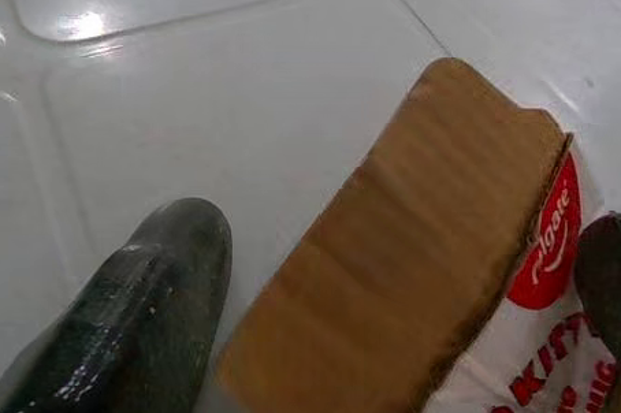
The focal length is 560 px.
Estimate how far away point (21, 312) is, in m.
0.093
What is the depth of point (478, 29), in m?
0.181
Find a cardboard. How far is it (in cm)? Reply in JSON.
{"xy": [393, 281], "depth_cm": 9.9}
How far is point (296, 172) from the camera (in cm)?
12.5
